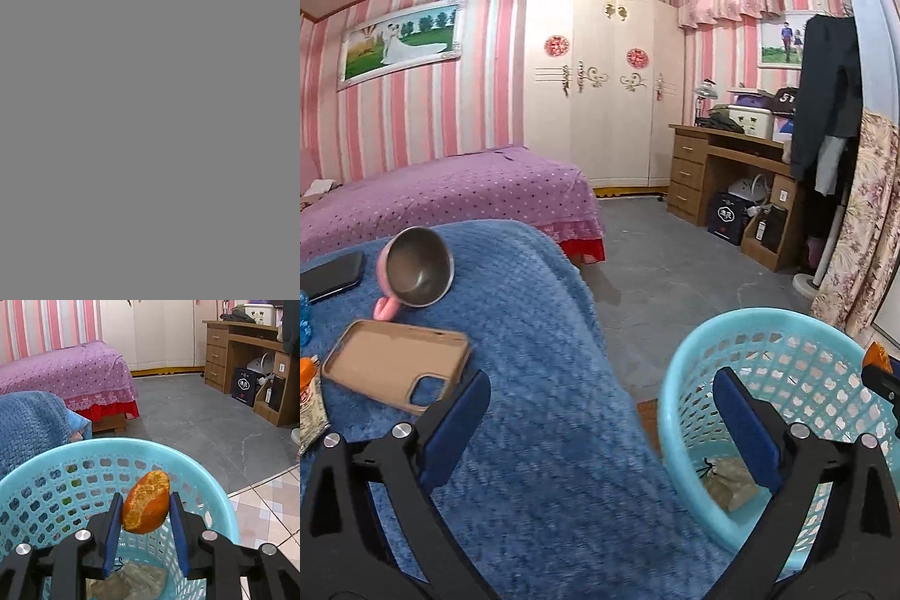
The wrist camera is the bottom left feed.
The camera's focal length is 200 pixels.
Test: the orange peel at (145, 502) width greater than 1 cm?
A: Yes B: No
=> A
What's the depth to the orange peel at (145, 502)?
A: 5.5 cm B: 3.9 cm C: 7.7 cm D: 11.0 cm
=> D
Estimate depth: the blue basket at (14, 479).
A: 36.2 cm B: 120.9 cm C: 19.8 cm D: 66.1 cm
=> C
